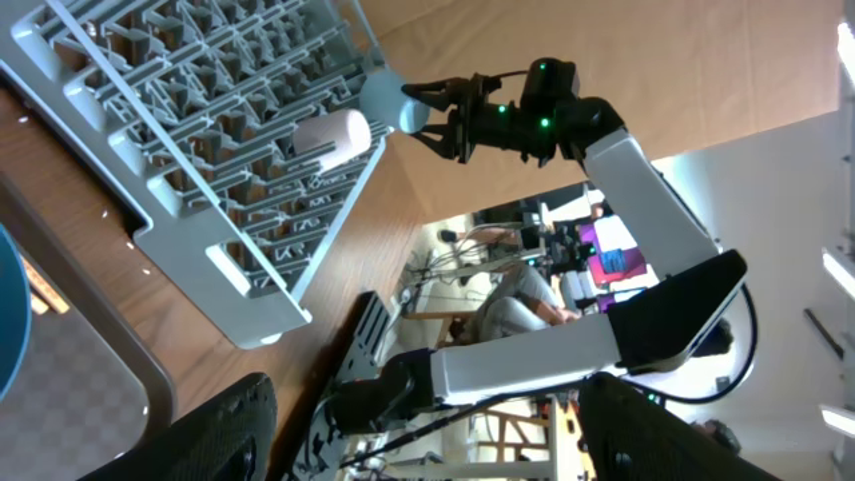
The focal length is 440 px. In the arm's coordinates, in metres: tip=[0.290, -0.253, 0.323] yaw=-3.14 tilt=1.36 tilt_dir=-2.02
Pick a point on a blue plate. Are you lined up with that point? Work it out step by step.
Blue plate: pixel (16, 315)
Spot straight below the gripper: left of the image
Gap right in the image ≈ 0.015 m
Gap up in the image ≈ 0.083 m
Image right, in the arm's axes = (cos(yaw), sin(yaw)) = (cos(-3.14), sin(-3.14)) = (-1.000, -0.002)
Image up, in the arm's axes = (-sin(yaw), cos(yaw)) = (0.002, -1.000)
Move = gap right × image right + gap up × image up = 0.015 × (-1.000, -0.002) + 0.083 × (0.002, -1.000) = (-0.015, -0.083) m
Goal = tip + move = (0.290, -0.253) + (-0.015, -0.083) = (0.275, -0.336) m
Length of the move = √((-0.015)² + (-0.083)²) = 0.084 m
Lined up (within 0.02 m)? 0.084 ≥ 0.02, so no
